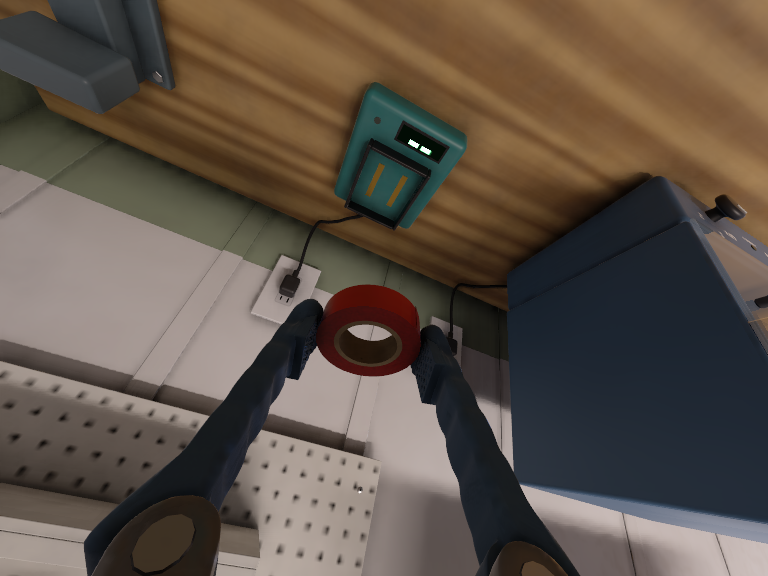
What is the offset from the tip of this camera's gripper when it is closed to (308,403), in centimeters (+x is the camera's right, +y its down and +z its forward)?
(-11.0, 15.2, 26.5)

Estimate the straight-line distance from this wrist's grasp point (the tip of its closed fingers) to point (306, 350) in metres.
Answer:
0.04

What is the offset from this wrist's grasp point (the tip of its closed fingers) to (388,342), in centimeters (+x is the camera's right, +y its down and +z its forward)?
(1.3, 0.5, 0.9)

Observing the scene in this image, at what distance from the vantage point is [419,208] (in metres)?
0.43

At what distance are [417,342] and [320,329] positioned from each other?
0.185 ft

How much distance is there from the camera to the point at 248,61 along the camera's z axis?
34.7 cm

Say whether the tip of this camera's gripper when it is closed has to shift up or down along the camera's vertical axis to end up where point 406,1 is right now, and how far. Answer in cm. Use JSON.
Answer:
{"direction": "up", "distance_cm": 31.5}

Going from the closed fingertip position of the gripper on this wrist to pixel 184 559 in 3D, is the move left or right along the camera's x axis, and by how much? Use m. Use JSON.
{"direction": "left", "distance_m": 0.026}

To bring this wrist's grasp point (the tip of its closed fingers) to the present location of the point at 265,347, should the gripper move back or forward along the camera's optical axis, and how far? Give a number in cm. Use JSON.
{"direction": "back", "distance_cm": 5.5}

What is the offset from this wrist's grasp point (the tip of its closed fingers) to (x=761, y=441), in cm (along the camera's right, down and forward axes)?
(27.8, 7.8, 2.3)

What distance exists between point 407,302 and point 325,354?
0.06m

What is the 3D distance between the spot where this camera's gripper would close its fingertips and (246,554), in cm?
25.2

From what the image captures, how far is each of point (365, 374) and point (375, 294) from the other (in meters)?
0.06

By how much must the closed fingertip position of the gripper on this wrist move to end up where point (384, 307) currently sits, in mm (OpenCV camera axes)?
(10, -20, -27)

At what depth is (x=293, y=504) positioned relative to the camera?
35.4 centimetres

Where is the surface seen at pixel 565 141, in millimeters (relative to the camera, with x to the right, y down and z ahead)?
(228, -184, 348)

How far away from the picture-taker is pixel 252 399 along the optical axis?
9.2 cm

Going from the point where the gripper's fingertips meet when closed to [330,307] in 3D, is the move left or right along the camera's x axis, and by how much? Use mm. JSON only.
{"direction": "left", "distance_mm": 21}

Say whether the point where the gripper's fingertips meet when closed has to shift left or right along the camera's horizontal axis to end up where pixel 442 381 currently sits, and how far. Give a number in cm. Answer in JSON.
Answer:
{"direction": "right", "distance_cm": 3.9}

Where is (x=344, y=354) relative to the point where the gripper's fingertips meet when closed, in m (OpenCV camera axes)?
(-0.015, 0.010, -0.003)
